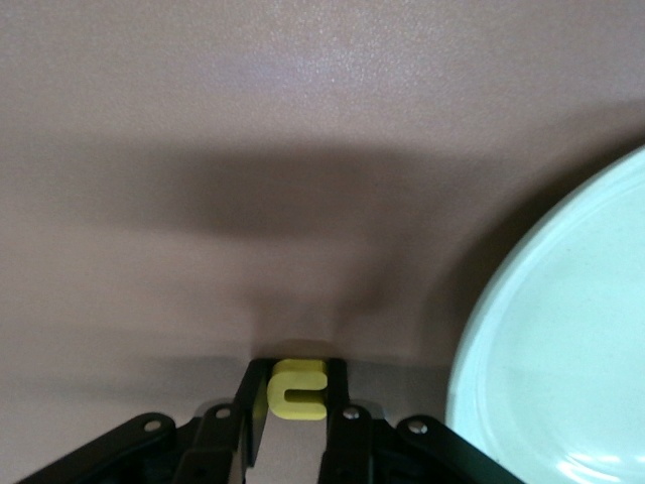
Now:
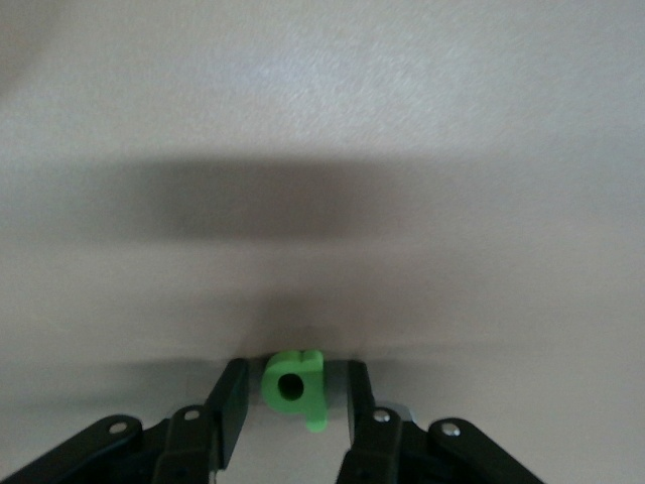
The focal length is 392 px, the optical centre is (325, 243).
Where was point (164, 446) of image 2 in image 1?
on the gripper
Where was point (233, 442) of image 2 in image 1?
on the gripper
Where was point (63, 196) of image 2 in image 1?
out of view
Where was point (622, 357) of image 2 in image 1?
[242, 141]
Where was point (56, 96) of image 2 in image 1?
out of view
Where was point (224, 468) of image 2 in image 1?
on the gripper
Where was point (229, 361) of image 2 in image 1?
on the gripper
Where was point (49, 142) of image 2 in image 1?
out of view
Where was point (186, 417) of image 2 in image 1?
on the gripper
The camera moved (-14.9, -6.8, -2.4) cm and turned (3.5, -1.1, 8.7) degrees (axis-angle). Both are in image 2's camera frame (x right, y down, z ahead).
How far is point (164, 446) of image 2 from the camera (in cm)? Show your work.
Same point in image 1: it moves with the camera, so can't triangulate
Depth by eye ~ 10.6 cm
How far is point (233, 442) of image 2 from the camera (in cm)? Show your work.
Same point in image 1: it moves with the camera, so can't triangulate
Depth by eye ~ 13.6 cm
